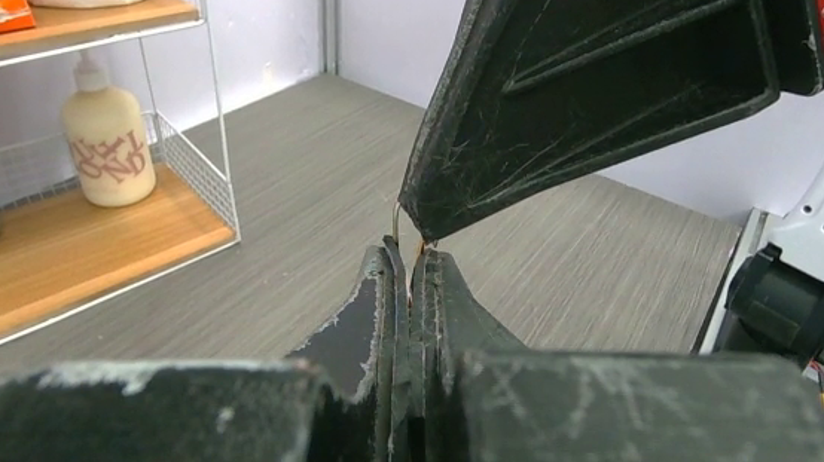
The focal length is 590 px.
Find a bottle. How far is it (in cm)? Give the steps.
Position in the image: (103, 121)
Endpoints: (67, 138), (141, 118)
Span in pixels = √((141 − 67)² + (138 − 118)²) = 77 px
Real span ≈ 7.5 cm
Distance = focal length × real span ÷ span in pixels = 590 × 7.5 ÷ 77 = 57.5 cm
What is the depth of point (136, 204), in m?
0.654
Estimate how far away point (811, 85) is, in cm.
11.1
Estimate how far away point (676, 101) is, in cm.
12.3
